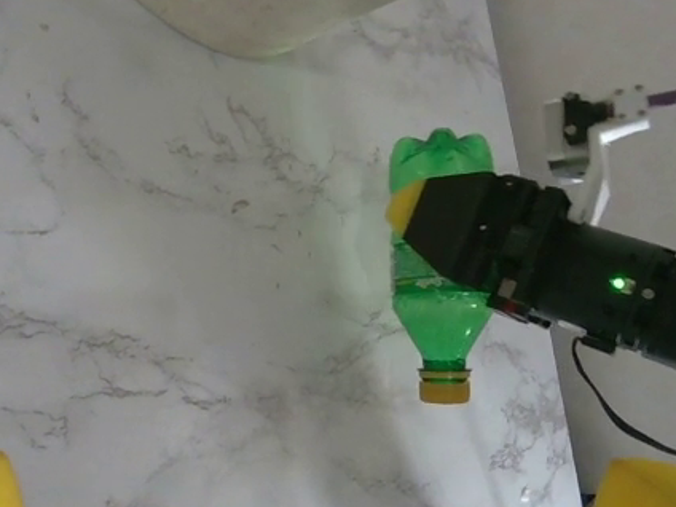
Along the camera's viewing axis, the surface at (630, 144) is 67.1 centimeters out.
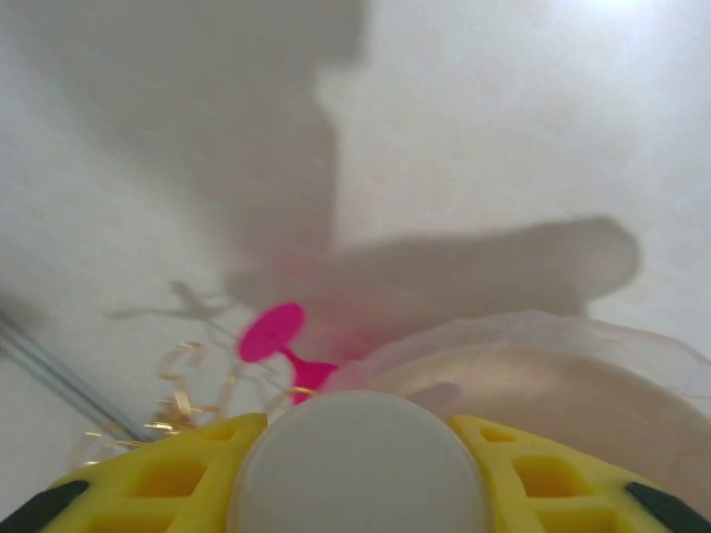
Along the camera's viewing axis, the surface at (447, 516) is 6.4 centimeters out.
